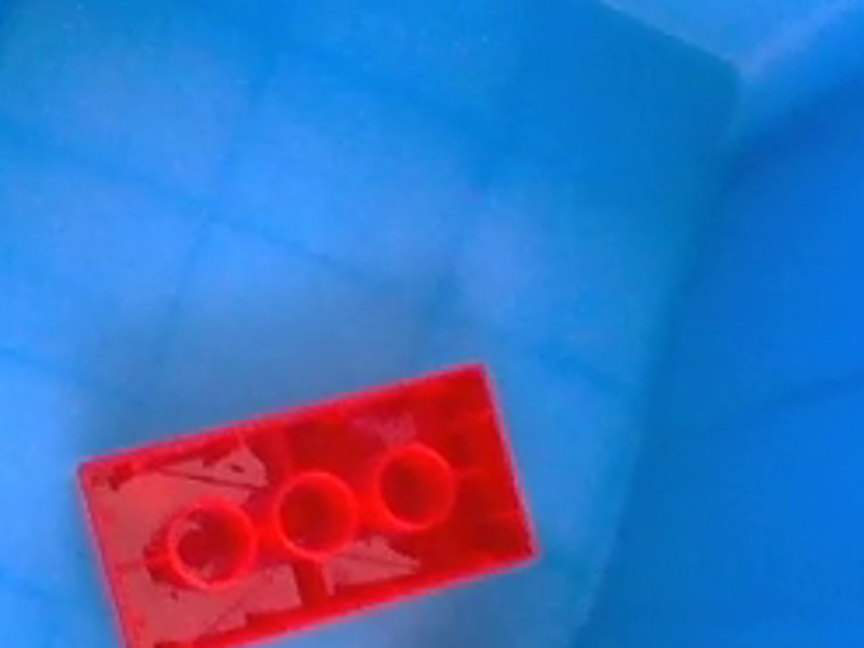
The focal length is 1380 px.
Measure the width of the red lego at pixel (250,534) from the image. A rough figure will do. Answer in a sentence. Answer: The real-world width of the red lego at pixel (250,534) is close to 0.03 m.
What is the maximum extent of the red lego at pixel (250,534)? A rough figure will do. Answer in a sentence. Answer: The span of the red lego at pixel (250,534) along its longest direction is 0.06 m.
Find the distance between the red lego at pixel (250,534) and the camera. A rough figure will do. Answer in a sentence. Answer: The red lego at pixel (250,534) appears at a camera distance of 0.20 m.
